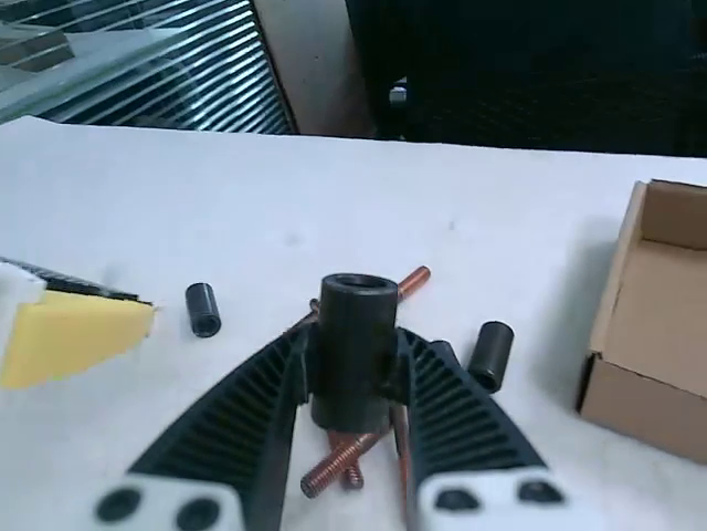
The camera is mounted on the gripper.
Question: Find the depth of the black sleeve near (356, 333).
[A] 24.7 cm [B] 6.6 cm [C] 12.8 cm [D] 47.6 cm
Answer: C

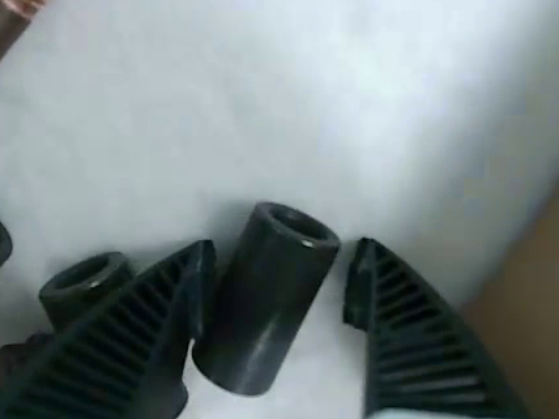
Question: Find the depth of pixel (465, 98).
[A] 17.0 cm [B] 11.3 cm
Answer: B

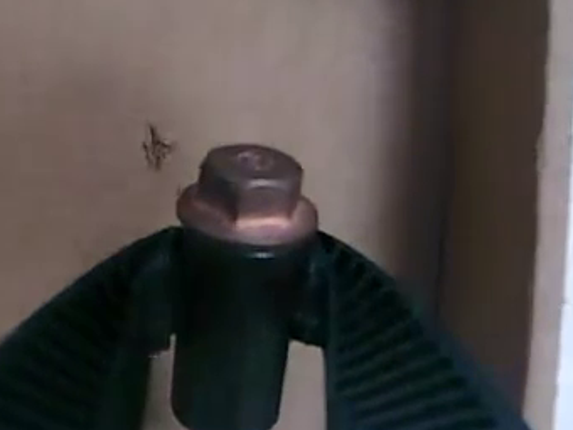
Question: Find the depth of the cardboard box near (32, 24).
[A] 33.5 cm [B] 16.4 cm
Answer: B

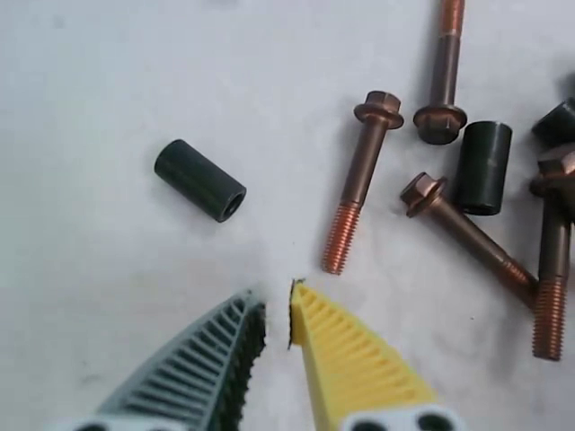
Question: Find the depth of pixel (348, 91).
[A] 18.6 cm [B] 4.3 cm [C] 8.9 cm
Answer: A

